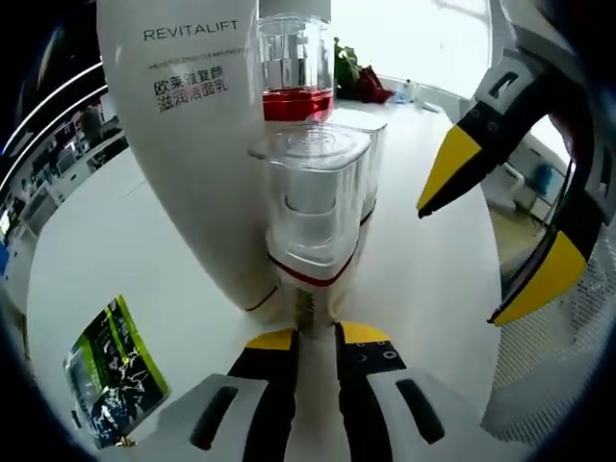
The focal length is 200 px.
Report the depth value at pixel <143, 249>. [cm]
Answer: 17.6
Could you estimate how far pixel <166, 265> is from the camera? [cm]
Answer: 16.4
If you measured from the camera, how much farther would pixel <346, 319> be than pixel <255, 228>? [cm]
Answer: 5.5
what is distance of pixel <342, 322> to the camera
[cm]
Answer: 10.1
